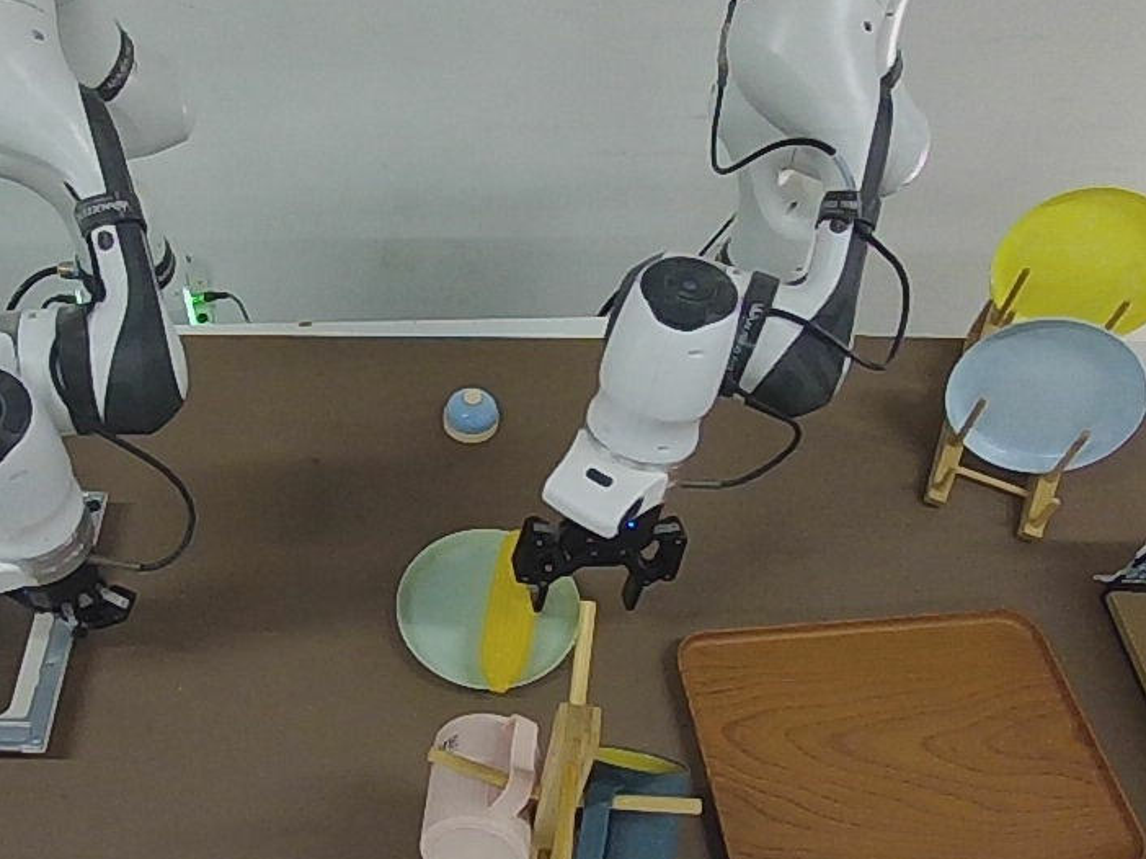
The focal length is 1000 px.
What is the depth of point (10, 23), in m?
0.699
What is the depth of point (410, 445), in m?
1.145
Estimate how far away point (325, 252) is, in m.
1.908
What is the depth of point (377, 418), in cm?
116.9
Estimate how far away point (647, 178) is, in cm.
180.6
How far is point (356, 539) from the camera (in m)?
1.067
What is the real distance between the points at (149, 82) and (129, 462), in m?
0.409
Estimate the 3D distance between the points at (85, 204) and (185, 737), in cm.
47.3
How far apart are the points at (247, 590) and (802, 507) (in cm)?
60.4
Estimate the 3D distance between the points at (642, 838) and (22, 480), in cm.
48.2
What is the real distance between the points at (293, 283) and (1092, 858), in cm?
157.8
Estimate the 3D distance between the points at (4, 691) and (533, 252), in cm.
133.4
